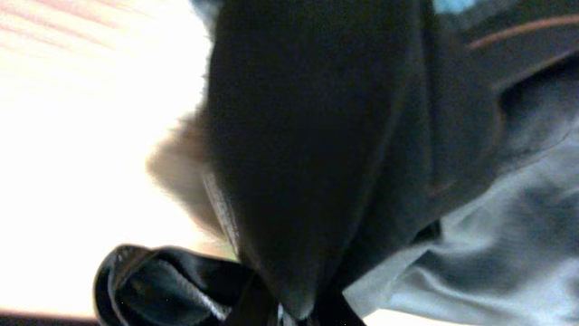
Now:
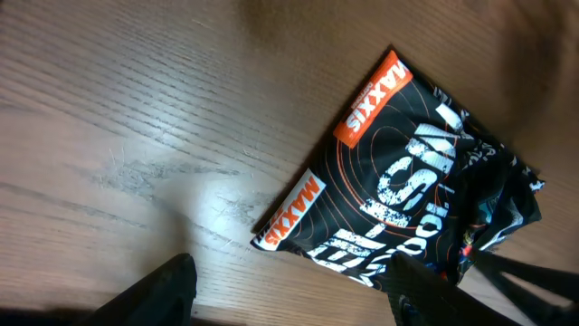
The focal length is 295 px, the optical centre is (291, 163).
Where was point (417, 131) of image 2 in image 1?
out of view
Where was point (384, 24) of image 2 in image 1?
out of view
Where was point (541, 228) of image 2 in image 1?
out of view
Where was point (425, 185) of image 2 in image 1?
out of view
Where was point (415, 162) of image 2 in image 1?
out of view
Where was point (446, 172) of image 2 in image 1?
out of view
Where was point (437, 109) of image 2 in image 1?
out of view
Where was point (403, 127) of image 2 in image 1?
out of view
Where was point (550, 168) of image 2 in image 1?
out of view
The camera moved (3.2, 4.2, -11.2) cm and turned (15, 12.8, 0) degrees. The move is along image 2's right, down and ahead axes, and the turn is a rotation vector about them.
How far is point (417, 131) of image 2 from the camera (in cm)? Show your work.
Match in image 1: out of view, so can't triangulate
Depth ≈ 21.7 cm
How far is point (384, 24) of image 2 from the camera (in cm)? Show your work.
Match in image 1: out of view, so can't triangulate
Depth ≈ 20.9 cm
